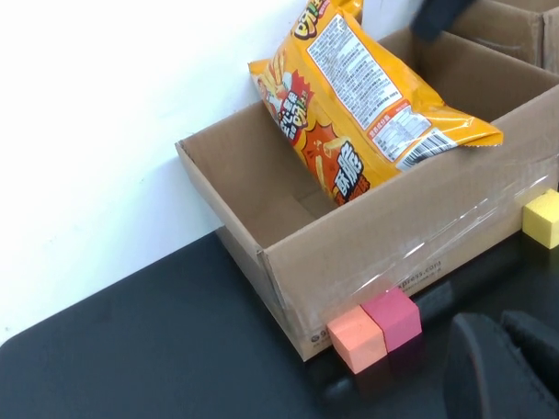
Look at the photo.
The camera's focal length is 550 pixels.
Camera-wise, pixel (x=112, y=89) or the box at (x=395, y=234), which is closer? From the camera's viewpoint, the closer of pixel (x=112, y=89) and the box at (x=395, y=234) is the box at (x=395, y=234).
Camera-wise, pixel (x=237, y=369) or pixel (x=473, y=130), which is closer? From the camera's viewpoint, the closer of pixel (x=237, y=369) and pixel (x=473, y=130) is pixel (x=473, y=130).
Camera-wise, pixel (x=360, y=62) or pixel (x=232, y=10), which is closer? From the camera's viewpoint, the closer of pixel (x=360, y=62) and pixel (x=232, y=10) is pixel (x=360, y=62).
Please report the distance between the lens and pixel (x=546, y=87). The camera sees pixel (x=546, y=87) at a depth of 50.1 cm.
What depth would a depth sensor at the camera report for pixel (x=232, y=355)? Judging by eye, pixel (x=232, y=355) is 54.2 cm from the camera.
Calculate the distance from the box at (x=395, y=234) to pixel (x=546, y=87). distance from the box at (x=395, y=234) to pixel (x=546, y=87) is roughly 19.1 cm
